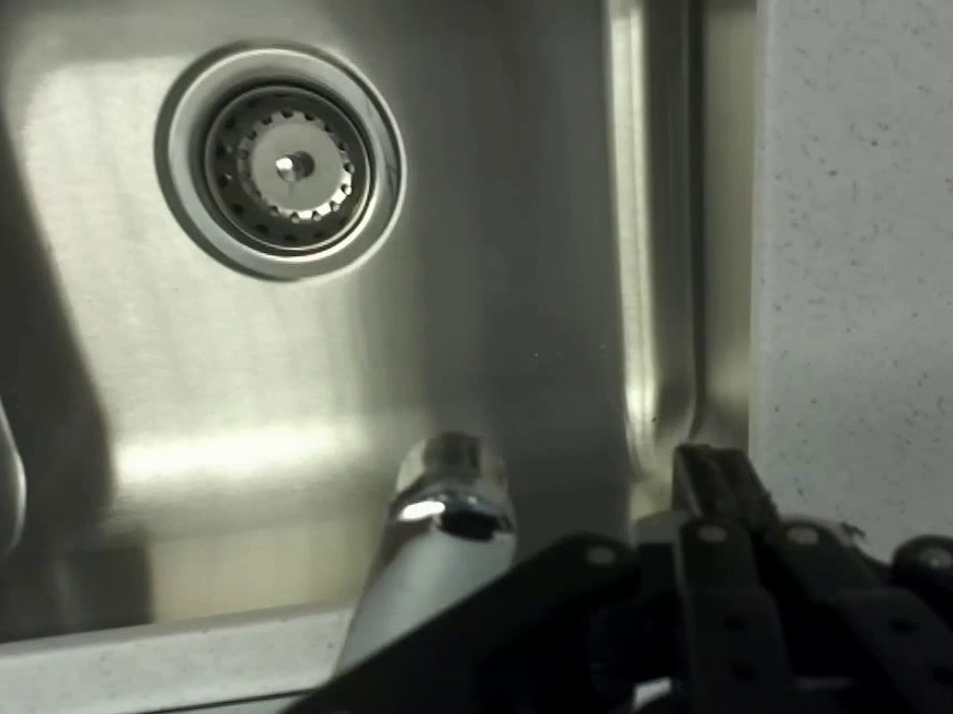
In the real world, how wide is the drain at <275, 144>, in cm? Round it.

Something like 12 cm.

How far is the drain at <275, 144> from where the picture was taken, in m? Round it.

0.42 m, roughly.

